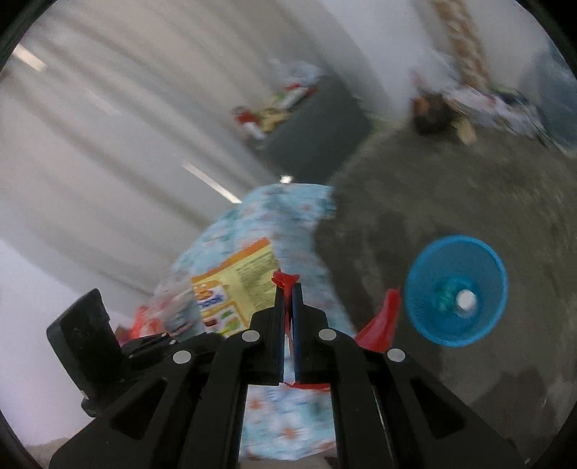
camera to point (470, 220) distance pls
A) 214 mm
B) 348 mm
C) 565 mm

C

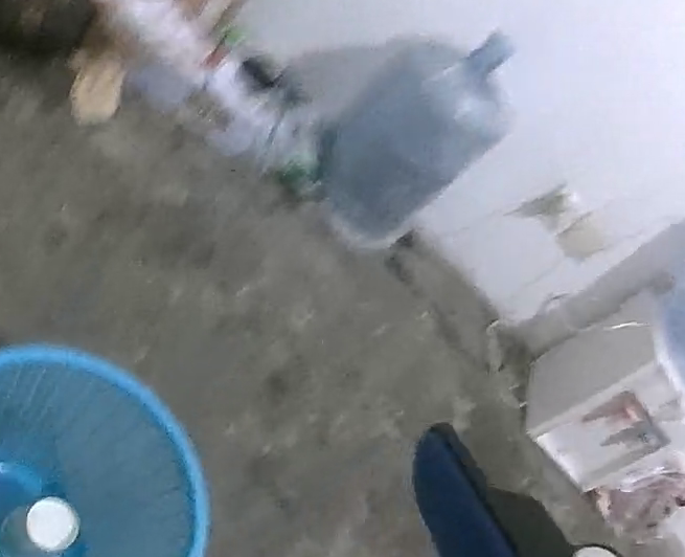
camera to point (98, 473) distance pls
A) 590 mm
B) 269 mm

A

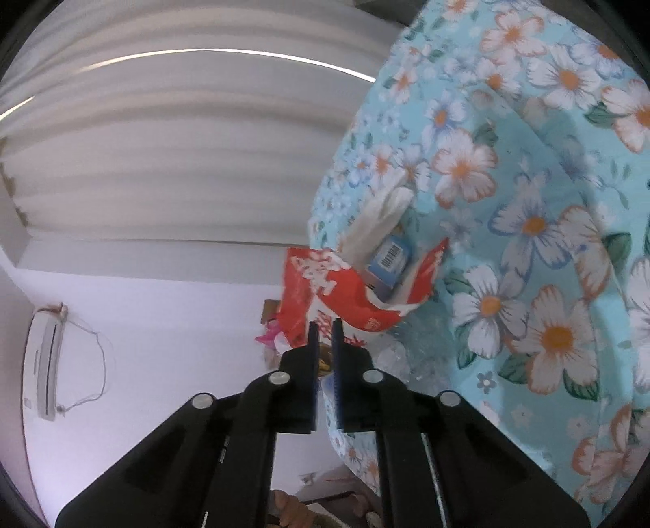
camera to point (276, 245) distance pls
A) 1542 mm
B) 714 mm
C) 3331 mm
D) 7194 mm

A

